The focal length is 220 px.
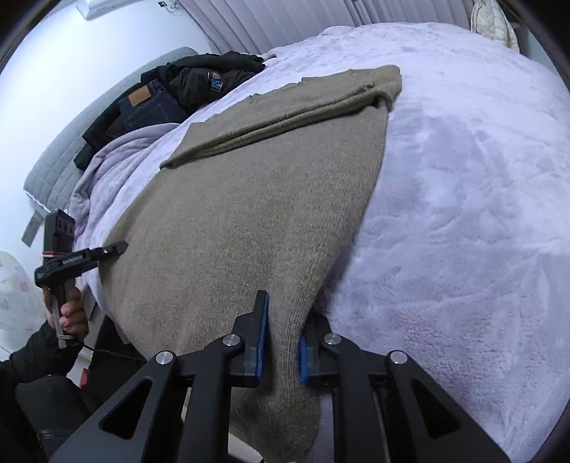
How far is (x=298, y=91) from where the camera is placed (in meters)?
0.299

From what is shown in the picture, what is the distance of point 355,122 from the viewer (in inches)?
6.54

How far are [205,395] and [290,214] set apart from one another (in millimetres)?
108

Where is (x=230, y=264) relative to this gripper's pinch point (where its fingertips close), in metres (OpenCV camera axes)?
(-0.033, -0.023, 0.010)

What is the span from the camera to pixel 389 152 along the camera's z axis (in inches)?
5.23

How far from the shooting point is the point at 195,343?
0.117 meters

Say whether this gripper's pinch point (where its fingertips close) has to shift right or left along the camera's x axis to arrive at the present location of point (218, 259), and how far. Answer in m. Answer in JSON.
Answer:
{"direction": "left", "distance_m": 0.043}

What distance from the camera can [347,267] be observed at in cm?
10.4

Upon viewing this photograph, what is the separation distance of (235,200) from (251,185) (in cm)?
1.9

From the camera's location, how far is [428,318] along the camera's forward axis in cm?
7.3

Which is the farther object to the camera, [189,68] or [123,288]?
[189,68]

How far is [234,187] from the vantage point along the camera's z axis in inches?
7.51

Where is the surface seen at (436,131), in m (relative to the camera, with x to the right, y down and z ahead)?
(0.123, -0.087, 0.121)

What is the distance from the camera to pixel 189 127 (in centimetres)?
43.9

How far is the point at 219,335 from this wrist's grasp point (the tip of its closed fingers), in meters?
0.041

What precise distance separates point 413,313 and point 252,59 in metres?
0.956

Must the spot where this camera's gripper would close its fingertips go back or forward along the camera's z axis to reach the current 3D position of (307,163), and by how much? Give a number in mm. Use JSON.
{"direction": "forward", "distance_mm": 27}

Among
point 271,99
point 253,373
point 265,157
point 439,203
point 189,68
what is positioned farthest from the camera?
point 189,68

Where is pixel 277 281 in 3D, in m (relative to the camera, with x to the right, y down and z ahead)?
(-0.001, 0.019, 0.108)

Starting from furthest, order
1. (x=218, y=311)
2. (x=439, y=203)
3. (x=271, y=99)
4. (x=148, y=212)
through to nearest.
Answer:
1. (x=271, y=99)
2. (x=148, y=212)
3. (x=218, y=311)
4. (x=439, y=203)

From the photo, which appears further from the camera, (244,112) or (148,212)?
(244,112)

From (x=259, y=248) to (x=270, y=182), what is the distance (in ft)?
0.197

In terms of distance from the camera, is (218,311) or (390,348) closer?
(390,348)

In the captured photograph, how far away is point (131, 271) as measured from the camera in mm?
214

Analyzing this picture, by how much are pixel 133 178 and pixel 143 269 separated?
1.646ft

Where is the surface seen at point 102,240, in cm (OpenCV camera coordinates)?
(-41.3, -0.7, 38.9)
